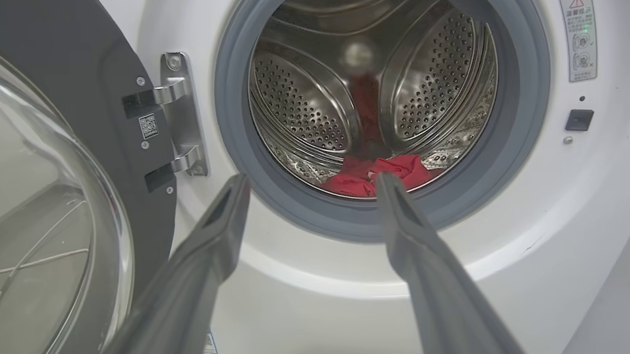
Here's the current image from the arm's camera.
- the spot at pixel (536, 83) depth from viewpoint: 30cm
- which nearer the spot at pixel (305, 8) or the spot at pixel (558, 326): The spot at pixel (558, 326)
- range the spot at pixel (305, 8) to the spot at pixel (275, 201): 41cm
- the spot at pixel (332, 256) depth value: 44cm
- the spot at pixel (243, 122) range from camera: 36cm
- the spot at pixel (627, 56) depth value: 27cm
